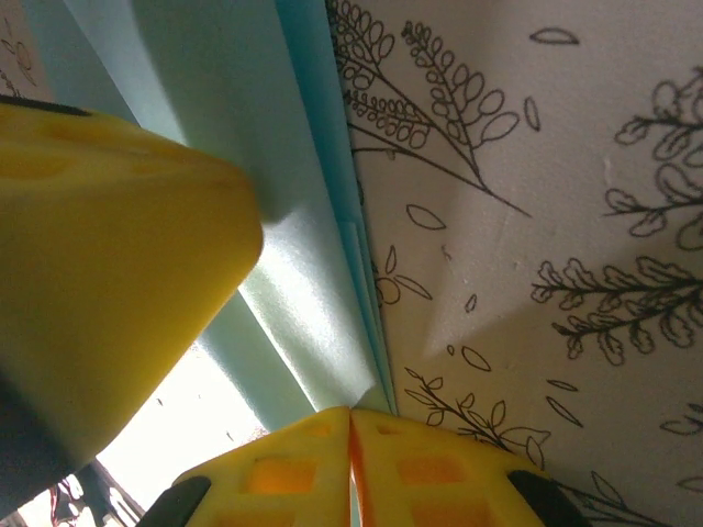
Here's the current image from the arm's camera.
Check: the surface at (294, 324) nearer than 4 cm to camera? (yes/no) no
I need to know: is the surface at (120, 48) nearer the camera than the surface at (511, 310) is? (yes/no) no
How far away from the viewer does the surface at (253, 97) sit in centimetres? Number only. 6.6
How far from the camera would you say the surface at (282, 467) is in centimetres? Number only. 7.1
Tell me if the surface at (491, 270) is nearer to the camera than 10 cm. (yes/no) yes
